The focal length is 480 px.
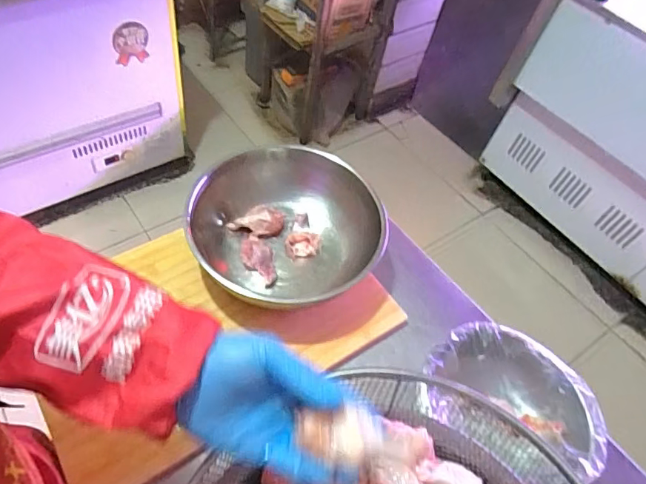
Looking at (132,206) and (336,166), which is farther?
(132,206)

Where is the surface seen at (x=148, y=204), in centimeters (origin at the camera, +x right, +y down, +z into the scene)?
(-67.7, -14.7, 180.2)

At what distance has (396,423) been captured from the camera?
0.50 meters

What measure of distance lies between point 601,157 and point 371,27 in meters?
0.94

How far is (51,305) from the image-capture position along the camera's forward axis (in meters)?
0.32

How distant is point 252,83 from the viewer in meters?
2.15

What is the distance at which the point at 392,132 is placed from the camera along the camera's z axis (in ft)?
7.35

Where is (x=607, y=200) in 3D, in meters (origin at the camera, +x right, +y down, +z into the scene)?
(0.979, -0.151, 1.762)

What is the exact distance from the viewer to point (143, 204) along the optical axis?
1793mm

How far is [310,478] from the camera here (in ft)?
1.13

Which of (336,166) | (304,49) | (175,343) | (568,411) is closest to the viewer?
(175,343)

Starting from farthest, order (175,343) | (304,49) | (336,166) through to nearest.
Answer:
(304,49)
(336,166)
(175,343)

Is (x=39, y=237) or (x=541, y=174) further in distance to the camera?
(x=541, y=174)

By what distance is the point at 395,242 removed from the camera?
810mm

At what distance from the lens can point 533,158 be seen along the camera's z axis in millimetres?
1906

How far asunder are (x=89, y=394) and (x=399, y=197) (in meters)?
1.83

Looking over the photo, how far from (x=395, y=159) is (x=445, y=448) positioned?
1.75 m

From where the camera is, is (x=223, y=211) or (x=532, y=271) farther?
(x=532, y=271)

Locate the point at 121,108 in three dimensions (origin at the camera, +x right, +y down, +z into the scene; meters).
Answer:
(-0.655, -0.433, 1.490)

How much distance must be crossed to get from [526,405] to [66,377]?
572 mm

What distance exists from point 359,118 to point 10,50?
1.43 metres

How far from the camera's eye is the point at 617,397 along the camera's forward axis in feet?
5.35

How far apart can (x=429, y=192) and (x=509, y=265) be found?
1.434ft
